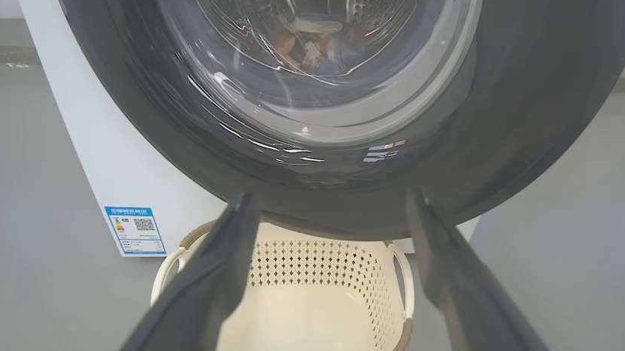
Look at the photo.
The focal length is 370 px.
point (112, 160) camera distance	488 millimeters
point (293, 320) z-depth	565 millimeters
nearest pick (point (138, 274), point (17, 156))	Point (138, 274)
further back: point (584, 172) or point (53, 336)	Point (584, 172)
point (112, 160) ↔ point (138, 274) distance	223 millimeters
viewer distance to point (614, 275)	605 millimeters
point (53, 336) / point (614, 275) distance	886 millimeters
